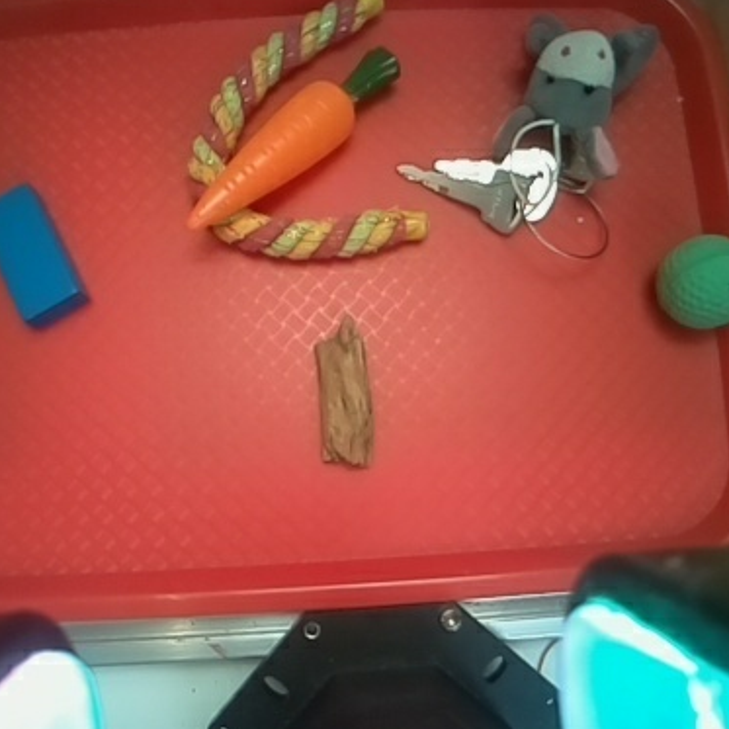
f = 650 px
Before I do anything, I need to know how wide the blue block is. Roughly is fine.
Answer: Just about 3 centimetres.
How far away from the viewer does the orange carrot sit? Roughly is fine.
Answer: About 28 centimetres from the camera.
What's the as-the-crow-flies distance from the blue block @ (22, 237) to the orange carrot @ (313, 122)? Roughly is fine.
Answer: My estimate is 14 centimetres.
